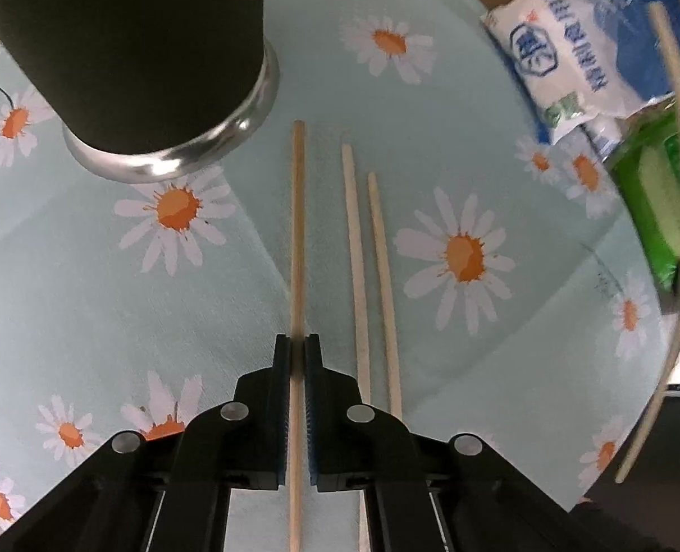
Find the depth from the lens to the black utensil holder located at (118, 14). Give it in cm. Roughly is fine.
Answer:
6 cm
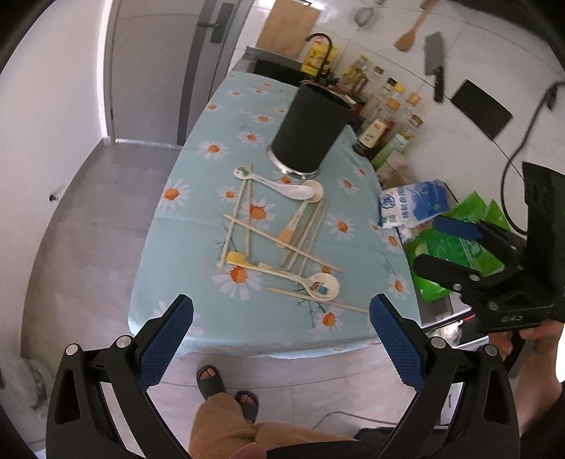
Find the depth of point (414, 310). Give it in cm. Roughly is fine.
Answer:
34 cm
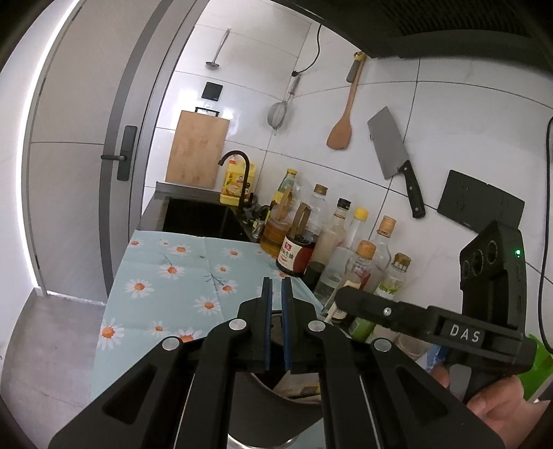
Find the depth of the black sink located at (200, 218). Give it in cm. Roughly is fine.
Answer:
100 cm
